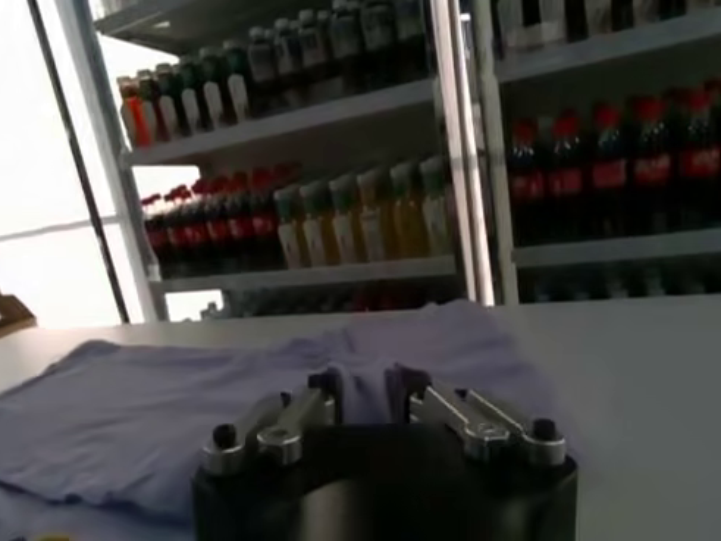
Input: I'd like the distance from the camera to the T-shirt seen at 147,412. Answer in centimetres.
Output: That's 41.2 centimetres.
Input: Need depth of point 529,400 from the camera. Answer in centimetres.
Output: Roughly 32.8 centimetres.
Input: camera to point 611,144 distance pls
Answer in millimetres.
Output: Point 611,144 sits about 881 millimetres away.
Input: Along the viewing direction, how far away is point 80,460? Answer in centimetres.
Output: Estimated at 34.9 centimetres.
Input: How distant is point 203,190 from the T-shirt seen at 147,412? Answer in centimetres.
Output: Best guess: 100.3 centimetres.
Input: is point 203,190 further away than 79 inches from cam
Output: No
